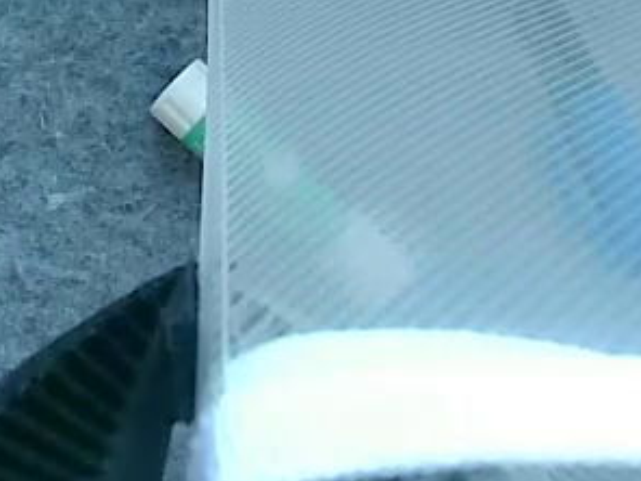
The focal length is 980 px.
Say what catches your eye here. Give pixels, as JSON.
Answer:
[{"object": "mesh", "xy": [490, 66]}, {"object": "blue pen", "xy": [603, 185]}]

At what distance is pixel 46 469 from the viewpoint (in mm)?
96

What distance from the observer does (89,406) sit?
106mm

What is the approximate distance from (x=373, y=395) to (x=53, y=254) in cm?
19.5

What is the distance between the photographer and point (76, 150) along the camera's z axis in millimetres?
274

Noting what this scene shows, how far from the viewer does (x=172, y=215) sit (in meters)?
0.278

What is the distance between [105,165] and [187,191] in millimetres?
25

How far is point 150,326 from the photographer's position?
124 millimetres

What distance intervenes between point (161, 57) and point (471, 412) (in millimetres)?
192

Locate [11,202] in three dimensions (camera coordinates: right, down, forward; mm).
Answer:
(-88, -11, 275)

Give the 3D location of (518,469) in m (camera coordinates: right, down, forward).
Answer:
(0.019, 0.022, 0.099)

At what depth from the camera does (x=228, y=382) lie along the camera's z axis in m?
0.107

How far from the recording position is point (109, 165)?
0.902ft

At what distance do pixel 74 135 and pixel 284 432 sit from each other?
19.3 cm

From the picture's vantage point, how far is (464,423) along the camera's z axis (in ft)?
0.326
